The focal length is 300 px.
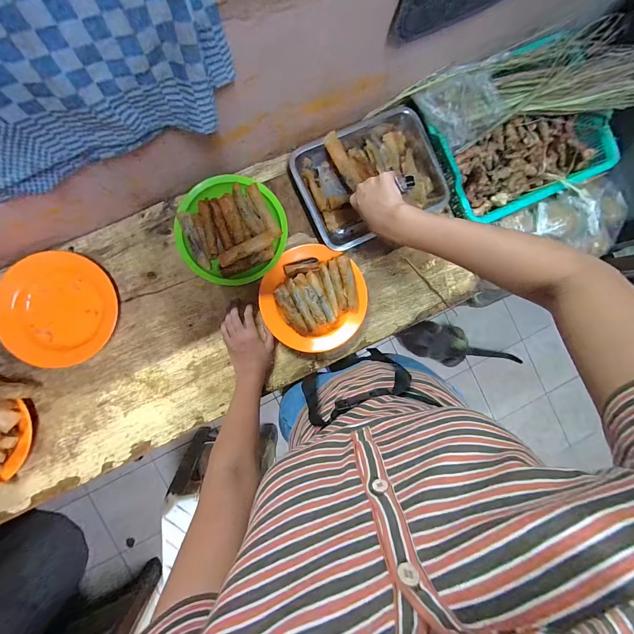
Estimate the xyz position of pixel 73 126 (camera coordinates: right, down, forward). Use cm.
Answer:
(-28.6, -22.3, 35.0)

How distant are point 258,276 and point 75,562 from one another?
1517 mm

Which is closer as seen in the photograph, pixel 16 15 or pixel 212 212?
pixel 16 15

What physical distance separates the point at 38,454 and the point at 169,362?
0.294 m

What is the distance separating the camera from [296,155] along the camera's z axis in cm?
58.7

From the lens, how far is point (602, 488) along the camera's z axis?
15.7 centimetres

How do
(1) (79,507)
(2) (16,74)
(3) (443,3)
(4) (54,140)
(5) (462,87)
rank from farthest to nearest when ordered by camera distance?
(1) (79,507), (5) (462,87), (3) (443,3), (4) (54,140), (2) (16,74)

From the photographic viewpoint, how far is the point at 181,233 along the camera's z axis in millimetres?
561

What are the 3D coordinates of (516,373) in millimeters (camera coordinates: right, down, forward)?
(870, 244, 1298)

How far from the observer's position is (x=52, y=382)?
57.5 cm

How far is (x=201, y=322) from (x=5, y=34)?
436mm

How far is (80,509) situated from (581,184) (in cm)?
197.7

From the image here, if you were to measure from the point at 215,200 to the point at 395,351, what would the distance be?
106.5cm

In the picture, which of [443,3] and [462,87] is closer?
[443,3]

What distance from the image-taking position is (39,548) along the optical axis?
1.130 m

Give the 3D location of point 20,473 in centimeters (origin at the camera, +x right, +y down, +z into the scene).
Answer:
(-55.7, 29.4, 55.8)

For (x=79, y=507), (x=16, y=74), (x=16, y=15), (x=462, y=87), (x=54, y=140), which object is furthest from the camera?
(x=79, y=507)

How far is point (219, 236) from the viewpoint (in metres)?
0.571

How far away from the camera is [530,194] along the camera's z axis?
0.658m

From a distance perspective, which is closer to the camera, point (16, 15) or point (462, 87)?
point (16, 15)

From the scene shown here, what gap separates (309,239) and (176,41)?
1.186 ft

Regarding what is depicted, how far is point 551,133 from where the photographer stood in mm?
670

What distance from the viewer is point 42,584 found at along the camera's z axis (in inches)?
43.88
